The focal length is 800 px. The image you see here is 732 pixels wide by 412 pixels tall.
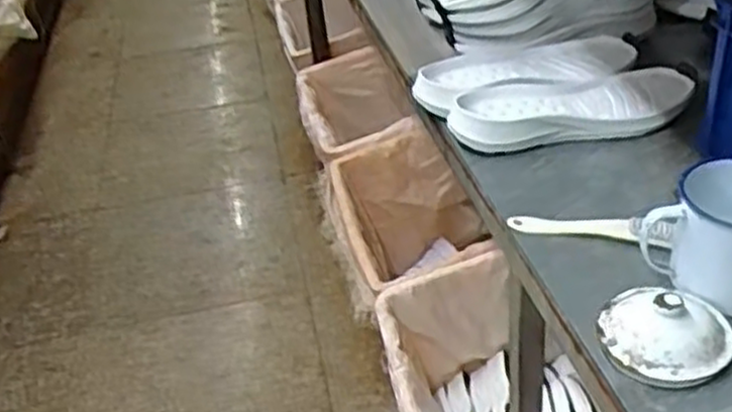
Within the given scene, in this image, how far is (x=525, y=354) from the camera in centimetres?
83.1

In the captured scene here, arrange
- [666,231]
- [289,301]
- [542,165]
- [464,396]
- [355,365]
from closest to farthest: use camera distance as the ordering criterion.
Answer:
[666,231], [542,165], [464,396], [355,365], [289,301]

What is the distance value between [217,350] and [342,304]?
37.0 cm

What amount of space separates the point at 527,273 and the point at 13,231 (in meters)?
2.188

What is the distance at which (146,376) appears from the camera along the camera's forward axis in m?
1.978

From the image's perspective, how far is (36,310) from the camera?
221.6 cm

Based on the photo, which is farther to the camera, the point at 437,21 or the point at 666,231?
the point at 437,21

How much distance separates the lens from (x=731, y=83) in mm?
785

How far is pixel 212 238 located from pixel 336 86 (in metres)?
0.671

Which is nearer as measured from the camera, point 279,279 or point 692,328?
point 692,328

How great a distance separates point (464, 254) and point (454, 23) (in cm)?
49.7

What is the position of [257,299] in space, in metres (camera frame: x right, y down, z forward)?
(-0.295, 0.257, 2.208)

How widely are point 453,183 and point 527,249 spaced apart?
102.5cm

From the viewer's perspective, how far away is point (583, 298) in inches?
26.77

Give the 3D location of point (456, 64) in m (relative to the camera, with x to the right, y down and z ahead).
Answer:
(0.114, -0.177, 1.003)

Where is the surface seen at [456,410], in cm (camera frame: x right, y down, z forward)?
(16.4, 36.9, 142.6)

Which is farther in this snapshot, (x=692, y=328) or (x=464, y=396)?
(x=464, y=396)

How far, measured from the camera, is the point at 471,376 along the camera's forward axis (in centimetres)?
151.6

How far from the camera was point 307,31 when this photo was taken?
2.311m

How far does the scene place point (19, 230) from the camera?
2575 millimetres

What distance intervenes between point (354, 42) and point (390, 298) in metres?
1.084

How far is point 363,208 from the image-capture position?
183.8cm

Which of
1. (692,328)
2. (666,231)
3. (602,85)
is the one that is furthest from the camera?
(602,85)
